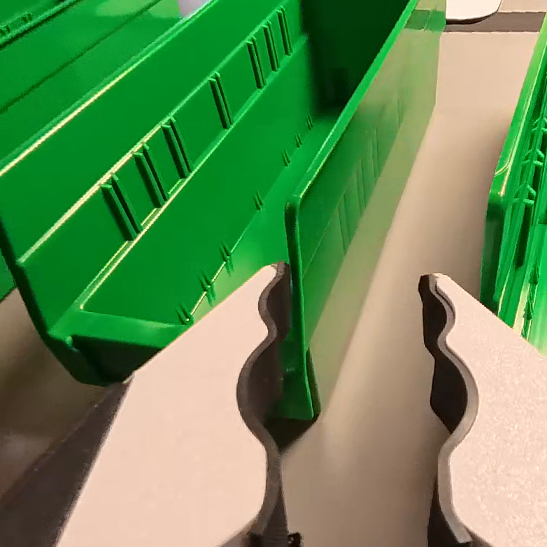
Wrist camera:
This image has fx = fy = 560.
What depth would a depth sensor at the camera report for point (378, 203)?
25.3 cm.
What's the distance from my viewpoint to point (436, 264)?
26.9 cm.
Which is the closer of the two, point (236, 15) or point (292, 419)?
Point (292, 419).
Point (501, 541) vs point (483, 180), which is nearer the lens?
Point (501, 541).
